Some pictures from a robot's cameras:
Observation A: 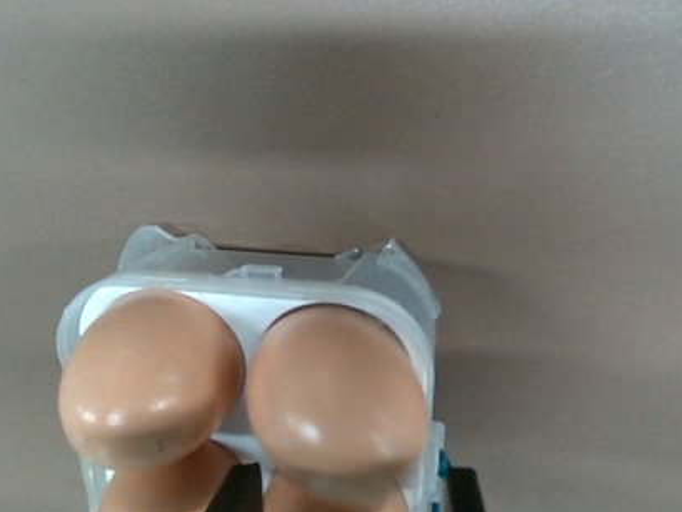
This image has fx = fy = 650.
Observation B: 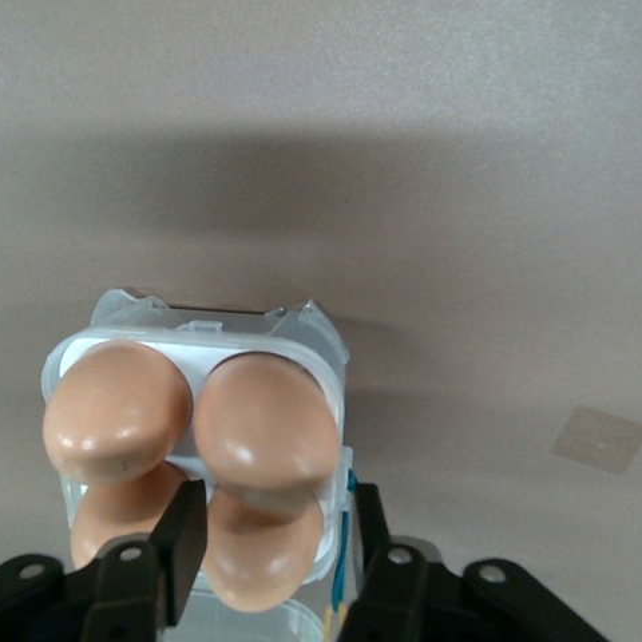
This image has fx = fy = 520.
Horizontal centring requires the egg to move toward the right.
